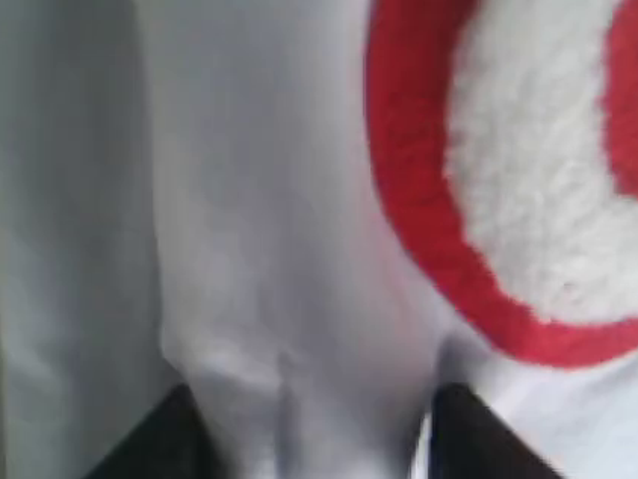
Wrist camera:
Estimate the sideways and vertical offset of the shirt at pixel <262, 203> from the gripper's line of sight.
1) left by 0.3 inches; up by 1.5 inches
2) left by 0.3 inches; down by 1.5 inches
1

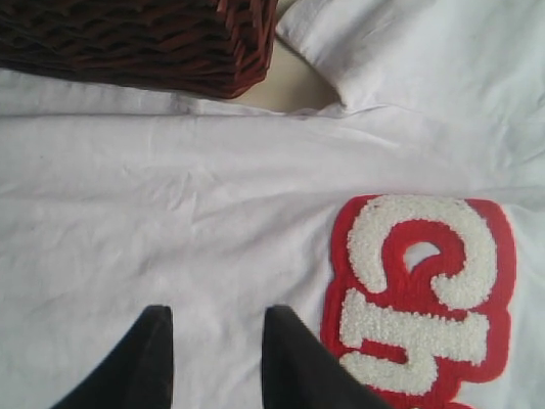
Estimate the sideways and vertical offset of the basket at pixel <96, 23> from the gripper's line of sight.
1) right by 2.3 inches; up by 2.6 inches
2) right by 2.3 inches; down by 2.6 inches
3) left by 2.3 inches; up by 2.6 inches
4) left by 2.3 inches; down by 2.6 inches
3

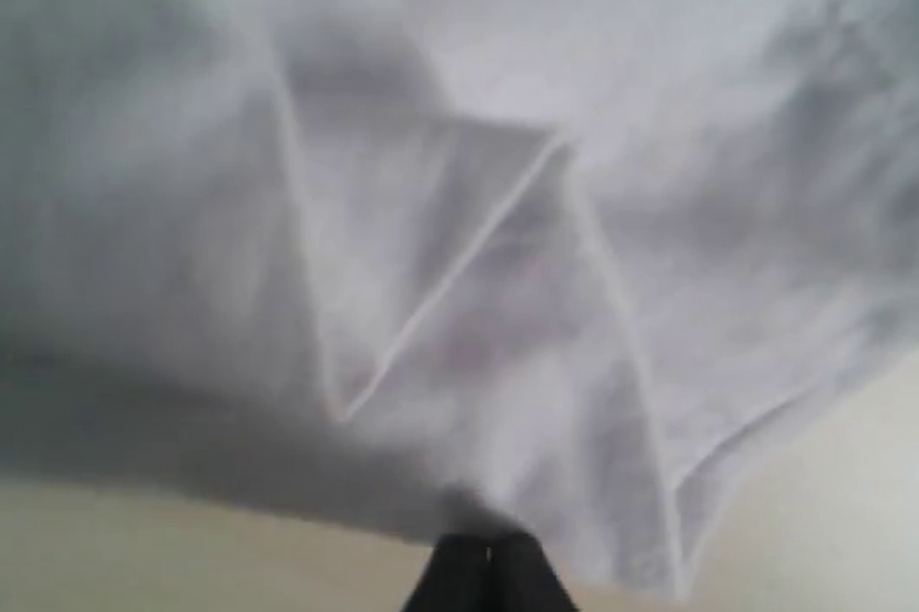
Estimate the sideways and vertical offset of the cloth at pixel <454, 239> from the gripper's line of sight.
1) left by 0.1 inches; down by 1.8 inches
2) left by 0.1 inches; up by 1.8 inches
2

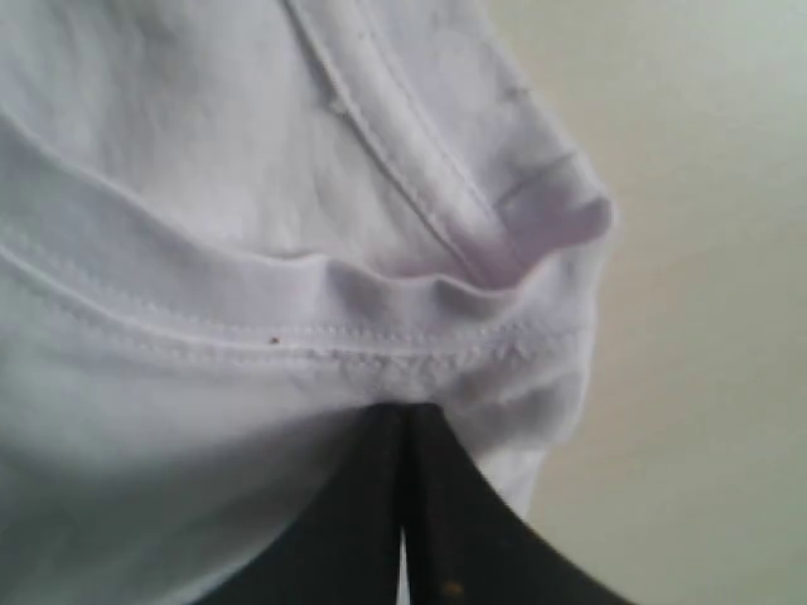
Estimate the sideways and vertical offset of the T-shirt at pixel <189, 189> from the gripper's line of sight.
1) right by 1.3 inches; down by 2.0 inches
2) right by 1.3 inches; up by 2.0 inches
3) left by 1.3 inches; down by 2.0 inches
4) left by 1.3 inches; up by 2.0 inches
4

